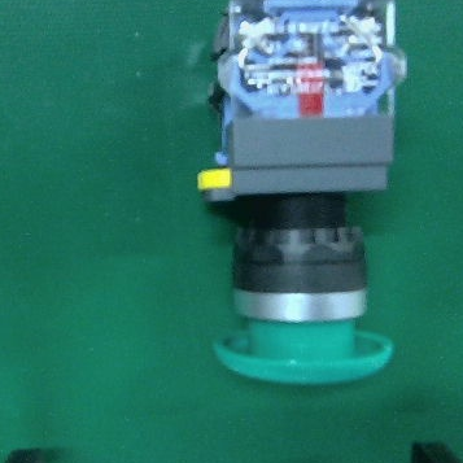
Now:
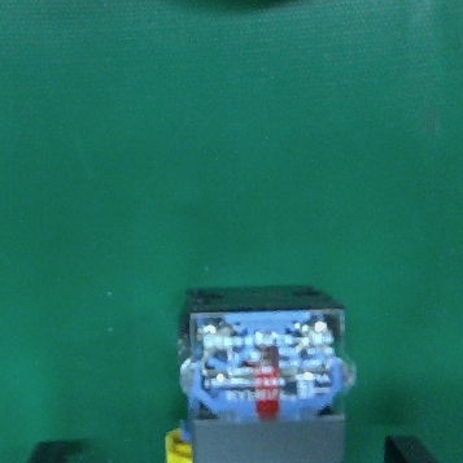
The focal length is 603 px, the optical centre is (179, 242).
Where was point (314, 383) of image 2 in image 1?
moved
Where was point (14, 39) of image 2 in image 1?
out of view
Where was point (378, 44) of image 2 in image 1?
out of view
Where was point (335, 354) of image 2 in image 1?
moved
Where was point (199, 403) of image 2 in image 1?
moved
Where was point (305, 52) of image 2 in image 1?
out of view
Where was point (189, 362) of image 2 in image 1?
moved
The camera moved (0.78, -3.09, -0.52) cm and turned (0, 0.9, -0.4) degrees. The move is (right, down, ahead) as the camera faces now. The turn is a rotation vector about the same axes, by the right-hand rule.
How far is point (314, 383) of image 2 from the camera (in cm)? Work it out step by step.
Same point in image 1: it moved, so can't triangulate
Estimated depth ~ 13.3 cm
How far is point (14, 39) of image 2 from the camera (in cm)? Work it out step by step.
Same point in image 1: out of view, so can't triangulate
Estimated depth ~ 14.0 cm
